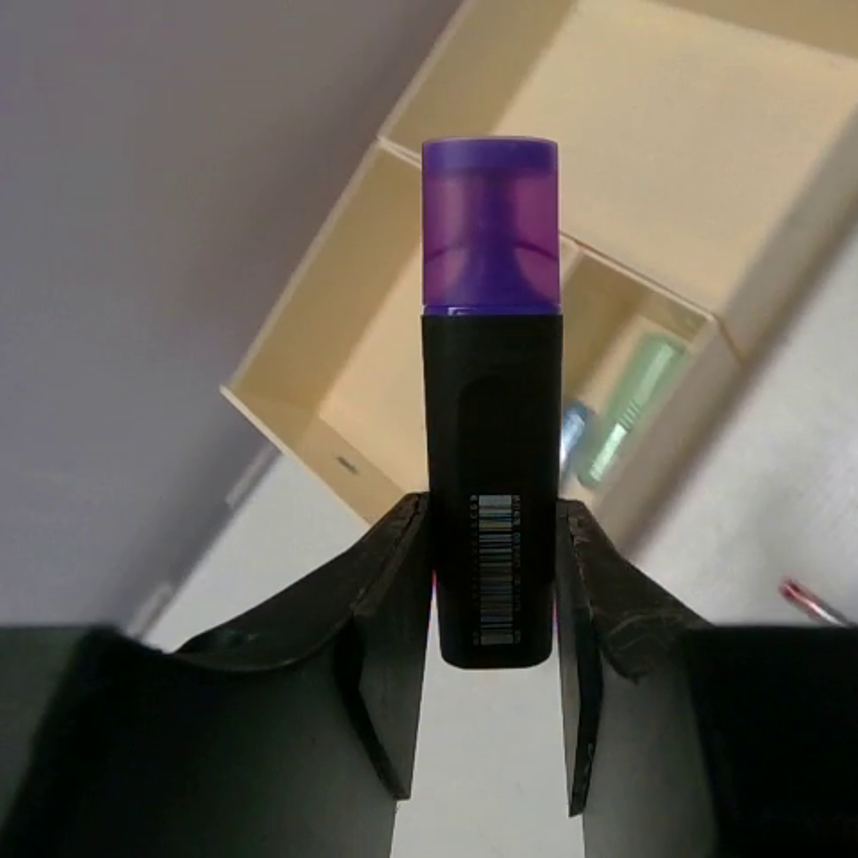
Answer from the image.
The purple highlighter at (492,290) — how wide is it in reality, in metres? Somewhere near 0.026 m.
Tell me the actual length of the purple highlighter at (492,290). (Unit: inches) It measures roughly 4.1 in.
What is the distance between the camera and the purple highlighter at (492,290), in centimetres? 13.0 cm, roughly.
